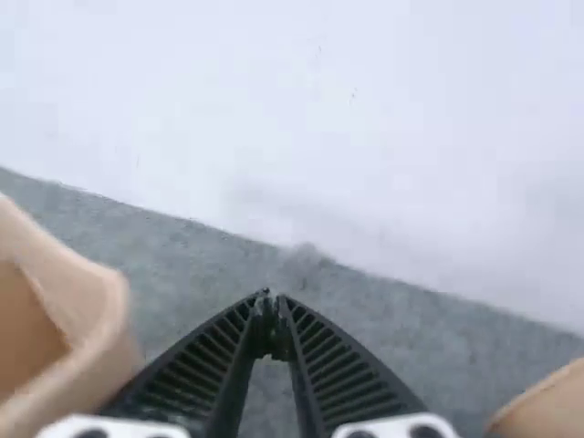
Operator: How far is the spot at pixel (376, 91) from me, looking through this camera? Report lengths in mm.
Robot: About 247 millimetres.
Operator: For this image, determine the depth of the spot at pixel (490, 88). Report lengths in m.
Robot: About 0.222 metres.
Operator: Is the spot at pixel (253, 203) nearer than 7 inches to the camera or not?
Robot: No.
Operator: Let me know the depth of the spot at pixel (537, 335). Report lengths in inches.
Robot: About 10.1 inches.
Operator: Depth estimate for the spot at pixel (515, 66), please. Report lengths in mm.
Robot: About 211 millimetres.
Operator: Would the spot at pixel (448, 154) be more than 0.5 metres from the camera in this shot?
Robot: No.
